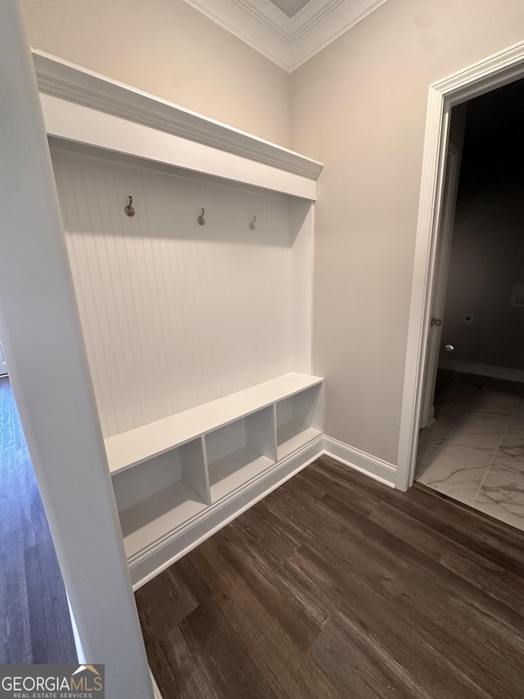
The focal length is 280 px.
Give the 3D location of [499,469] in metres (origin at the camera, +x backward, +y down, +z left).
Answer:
(-1.95, 0.85, -1.68)

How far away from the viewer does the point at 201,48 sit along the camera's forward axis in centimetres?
145

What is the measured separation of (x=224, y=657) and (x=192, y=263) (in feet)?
5.70

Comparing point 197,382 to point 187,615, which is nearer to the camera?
point 187,615

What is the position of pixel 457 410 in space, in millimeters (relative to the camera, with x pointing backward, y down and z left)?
(-2807, 626, -1992)

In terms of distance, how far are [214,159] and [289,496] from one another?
1975 millimetres

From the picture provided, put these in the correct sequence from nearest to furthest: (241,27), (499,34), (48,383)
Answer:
(48,383)
(499,34)
(241,27)

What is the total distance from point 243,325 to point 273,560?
133 centimetres

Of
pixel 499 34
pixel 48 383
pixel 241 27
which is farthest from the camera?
pixel 241 27

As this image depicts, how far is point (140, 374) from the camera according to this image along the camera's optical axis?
145 cm

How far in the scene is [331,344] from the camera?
2031mm

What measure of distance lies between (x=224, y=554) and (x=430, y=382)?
2121mm

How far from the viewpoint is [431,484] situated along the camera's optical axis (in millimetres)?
1838

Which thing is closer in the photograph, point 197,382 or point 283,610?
point 283,610

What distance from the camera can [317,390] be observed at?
217 cm

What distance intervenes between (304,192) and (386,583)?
86.1 inches

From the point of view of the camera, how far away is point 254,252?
1863mm

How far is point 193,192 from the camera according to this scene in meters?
1.53

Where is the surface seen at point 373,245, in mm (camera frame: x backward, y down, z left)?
(-1674, -633, -680)

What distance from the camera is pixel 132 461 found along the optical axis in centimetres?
119

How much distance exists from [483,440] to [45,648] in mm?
2980

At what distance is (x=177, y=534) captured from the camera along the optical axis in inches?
54.7

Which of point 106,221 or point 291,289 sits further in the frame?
point 291,289
